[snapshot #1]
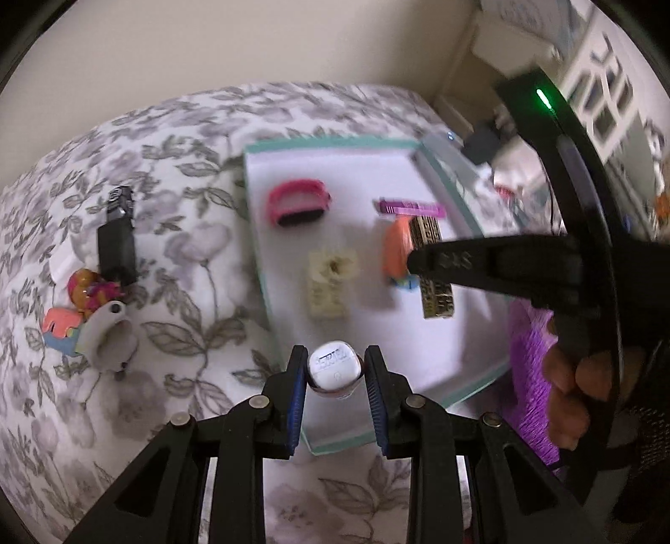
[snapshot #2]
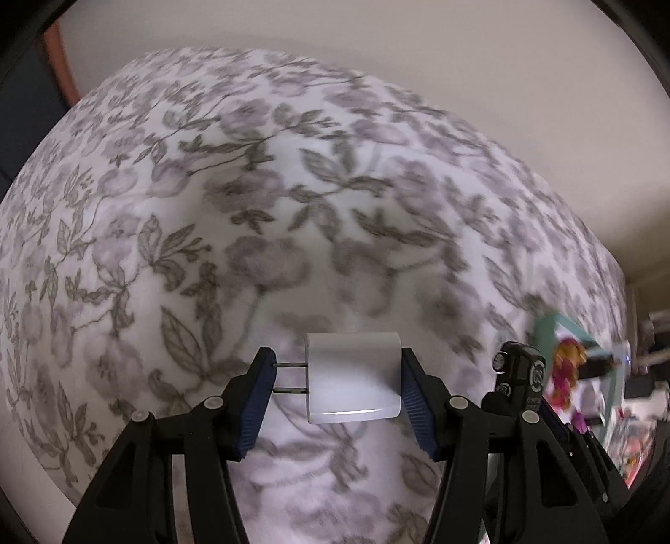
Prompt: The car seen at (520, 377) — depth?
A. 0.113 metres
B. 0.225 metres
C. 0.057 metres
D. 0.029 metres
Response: A

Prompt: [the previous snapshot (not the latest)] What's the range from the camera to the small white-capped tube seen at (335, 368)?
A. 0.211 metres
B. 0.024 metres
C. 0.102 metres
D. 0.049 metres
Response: C

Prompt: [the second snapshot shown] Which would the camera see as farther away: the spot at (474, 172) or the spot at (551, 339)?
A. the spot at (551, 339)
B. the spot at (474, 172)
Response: B

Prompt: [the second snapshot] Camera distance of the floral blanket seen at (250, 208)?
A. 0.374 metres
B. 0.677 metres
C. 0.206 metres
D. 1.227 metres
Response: C

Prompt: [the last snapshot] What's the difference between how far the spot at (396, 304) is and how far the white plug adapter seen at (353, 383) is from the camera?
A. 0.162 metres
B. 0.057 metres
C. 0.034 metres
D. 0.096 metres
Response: D

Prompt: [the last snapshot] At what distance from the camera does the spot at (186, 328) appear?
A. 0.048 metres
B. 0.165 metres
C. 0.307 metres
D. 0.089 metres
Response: B

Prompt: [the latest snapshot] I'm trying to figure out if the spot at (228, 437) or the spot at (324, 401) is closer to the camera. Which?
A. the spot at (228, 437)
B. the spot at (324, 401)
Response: A

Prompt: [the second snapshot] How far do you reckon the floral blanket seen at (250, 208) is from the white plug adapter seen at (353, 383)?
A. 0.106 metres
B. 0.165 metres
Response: B

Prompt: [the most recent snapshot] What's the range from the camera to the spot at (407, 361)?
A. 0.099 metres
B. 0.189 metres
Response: A

